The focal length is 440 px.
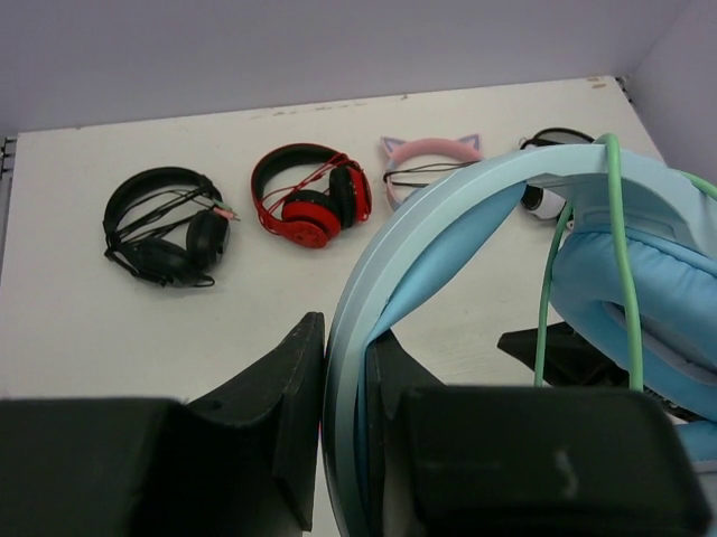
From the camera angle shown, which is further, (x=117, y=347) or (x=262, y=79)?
(x=262, y=79)

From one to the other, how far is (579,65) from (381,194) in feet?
1.63

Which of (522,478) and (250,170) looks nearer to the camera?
(522,478)

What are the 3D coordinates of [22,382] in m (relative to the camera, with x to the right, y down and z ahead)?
(-0.428, 0.136, 0.546)

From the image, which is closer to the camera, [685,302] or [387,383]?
[387,383]

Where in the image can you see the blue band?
(387, 280)

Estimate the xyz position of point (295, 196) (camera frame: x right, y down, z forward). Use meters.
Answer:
(-0.091, -0.107, 0.599)

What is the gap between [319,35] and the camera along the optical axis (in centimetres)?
66.6

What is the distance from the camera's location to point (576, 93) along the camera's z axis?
850 mm

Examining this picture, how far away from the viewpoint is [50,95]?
2.149ft

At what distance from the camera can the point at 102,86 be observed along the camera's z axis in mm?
661

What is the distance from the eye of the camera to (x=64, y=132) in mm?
705

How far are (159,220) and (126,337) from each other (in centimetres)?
17.5

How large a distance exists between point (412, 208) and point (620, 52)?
3.117 ft

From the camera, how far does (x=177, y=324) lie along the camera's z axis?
594mm

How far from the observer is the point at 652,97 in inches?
33.73

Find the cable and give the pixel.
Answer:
(621, 223)

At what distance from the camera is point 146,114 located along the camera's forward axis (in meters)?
0.72

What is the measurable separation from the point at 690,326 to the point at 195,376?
54.6 cm
